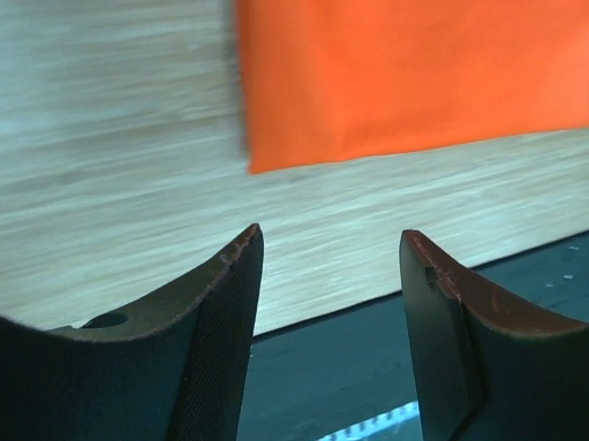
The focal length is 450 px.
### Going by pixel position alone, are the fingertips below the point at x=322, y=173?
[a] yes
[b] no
[a]

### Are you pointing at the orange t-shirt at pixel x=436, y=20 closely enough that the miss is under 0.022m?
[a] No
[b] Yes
[a]

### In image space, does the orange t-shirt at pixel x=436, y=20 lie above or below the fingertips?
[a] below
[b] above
[b]

